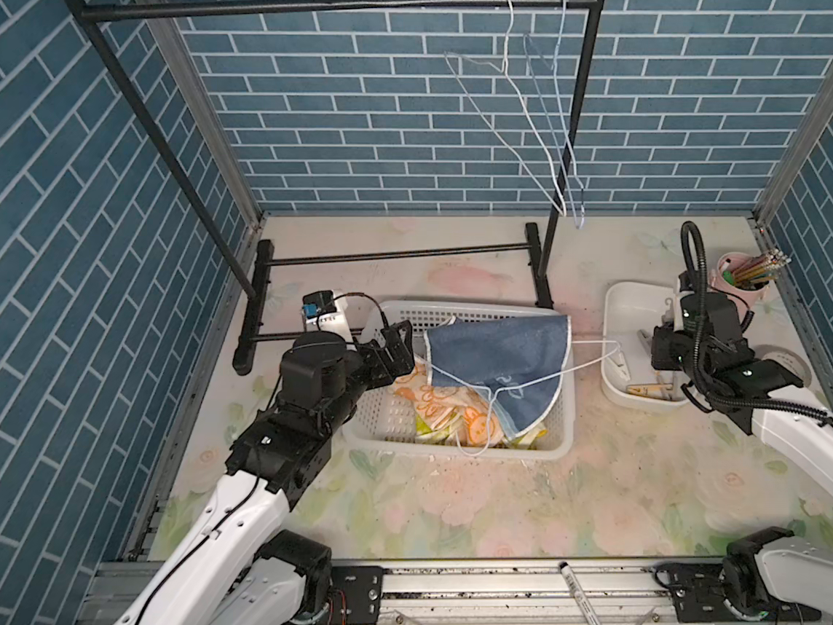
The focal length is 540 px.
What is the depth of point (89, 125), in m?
0.757
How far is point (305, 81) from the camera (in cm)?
101.7
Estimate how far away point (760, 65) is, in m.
0.991
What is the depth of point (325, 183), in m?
1.203
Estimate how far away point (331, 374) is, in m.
0.579
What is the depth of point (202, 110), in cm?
103.1
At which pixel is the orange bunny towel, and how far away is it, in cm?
(470, 415), 82.5 cm
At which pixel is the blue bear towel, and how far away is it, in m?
(520, 363), 0.894 m
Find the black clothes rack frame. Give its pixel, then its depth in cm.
(256, 267), 111.7 cm
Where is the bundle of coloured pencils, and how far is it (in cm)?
(764, 267), 93.3 cm
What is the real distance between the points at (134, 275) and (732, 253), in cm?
104.3
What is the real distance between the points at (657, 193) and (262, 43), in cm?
87.0
